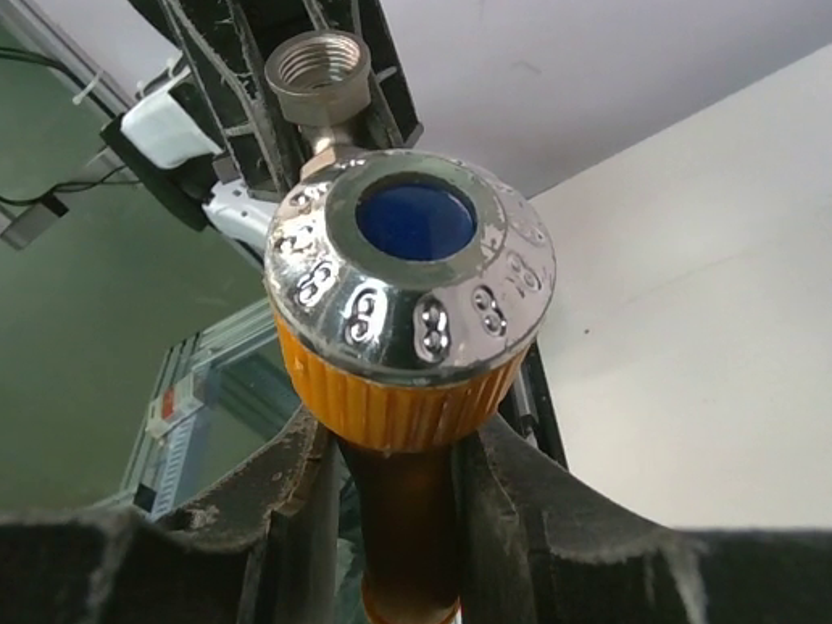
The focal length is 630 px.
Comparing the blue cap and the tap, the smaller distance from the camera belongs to the blue cap.
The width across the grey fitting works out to 26 millimeters.
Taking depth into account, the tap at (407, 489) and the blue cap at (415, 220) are 46 millimeters apart.
